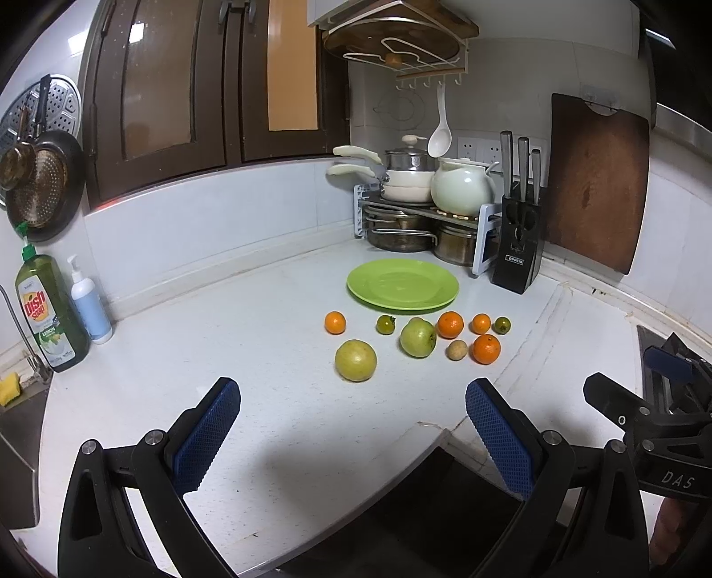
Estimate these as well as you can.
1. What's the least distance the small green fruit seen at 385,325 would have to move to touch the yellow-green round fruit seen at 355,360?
approximately 8.1 cm
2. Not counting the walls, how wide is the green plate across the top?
approximately 19.4 cm
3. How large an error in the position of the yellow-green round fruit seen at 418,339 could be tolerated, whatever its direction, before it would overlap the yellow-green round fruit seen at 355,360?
approximately 5.0 cm
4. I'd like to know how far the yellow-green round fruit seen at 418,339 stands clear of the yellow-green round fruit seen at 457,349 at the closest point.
approximately 2.0 cm
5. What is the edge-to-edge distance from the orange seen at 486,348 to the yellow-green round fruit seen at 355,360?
approximately 13.7 cm
